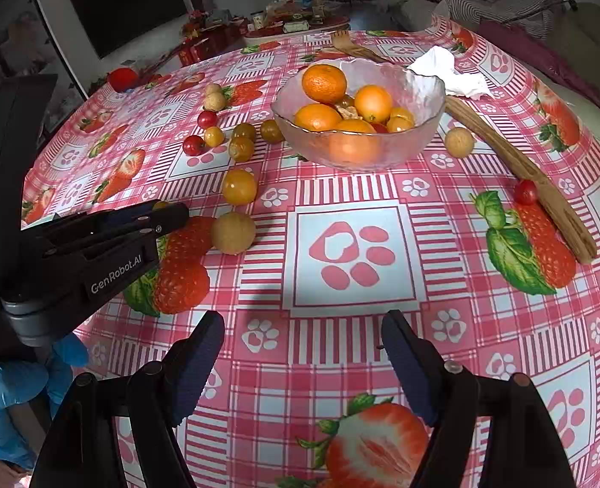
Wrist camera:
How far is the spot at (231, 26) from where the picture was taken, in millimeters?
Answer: approximately 2569 millimeters
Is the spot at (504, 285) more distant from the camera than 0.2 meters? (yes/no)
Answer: no
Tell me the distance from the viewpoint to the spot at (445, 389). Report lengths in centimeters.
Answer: approximately 6.2 centimeters
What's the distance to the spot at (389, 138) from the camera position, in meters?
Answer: approximately 0.128 meters
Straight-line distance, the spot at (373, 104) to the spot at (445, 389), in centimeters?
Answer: approximately 19.4 centimeters
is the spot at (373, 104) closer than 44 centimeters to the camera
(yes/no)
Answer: yes
